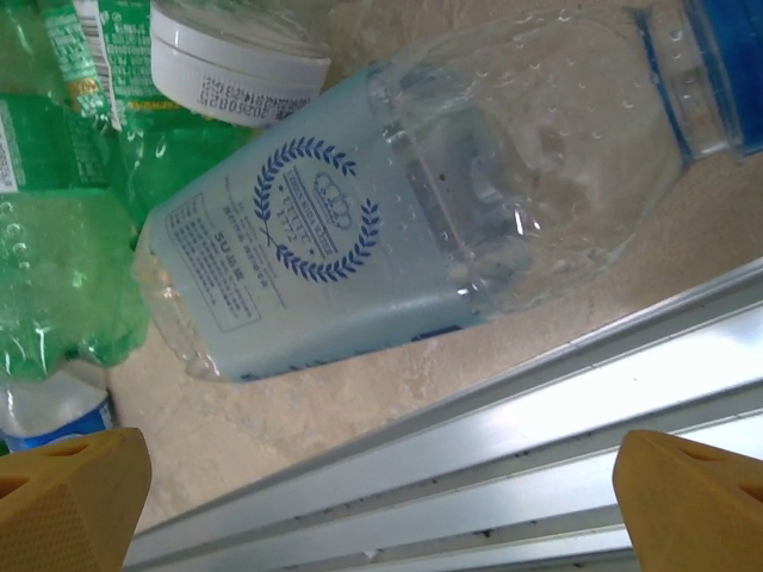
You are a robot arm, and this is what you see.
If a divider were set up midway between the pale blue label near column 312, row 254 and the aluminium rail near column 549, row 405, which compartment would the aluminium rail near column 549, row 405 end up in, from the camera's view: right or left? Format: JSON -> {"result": "right"}
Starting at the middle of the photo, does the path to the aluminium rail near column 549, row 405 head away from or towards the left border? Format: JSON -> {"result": "away from"}
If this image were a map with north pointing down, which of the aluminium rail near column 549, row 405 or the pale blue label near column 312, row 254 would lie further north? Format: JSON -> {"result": "the aluminium rail"}
